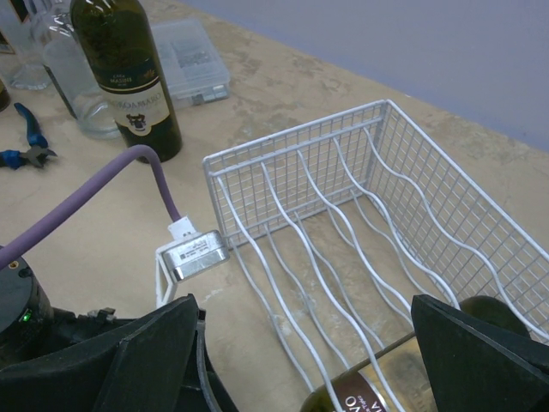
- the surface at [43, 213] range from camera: 486 mm
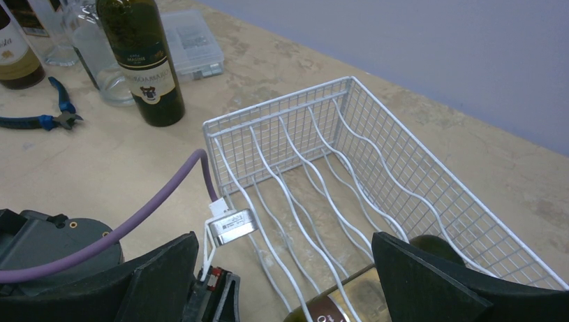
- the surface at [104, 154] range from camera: 480 mm
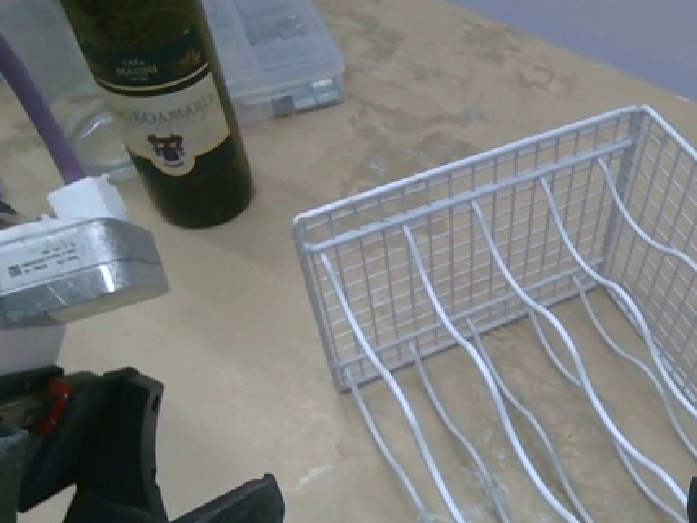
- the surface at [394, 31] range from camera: 711 mm
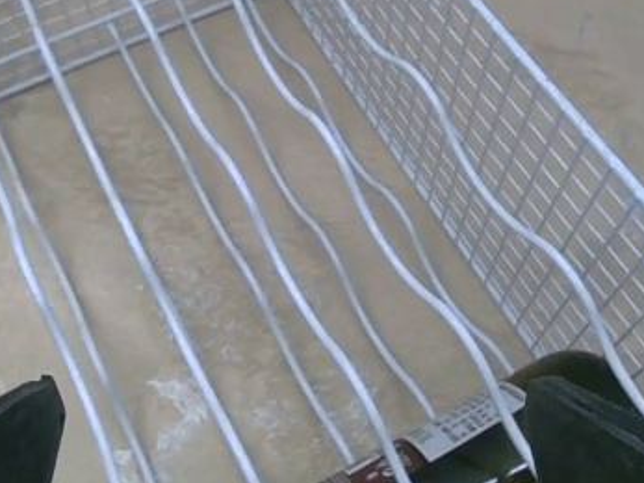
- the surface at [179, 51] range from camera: 473 mm
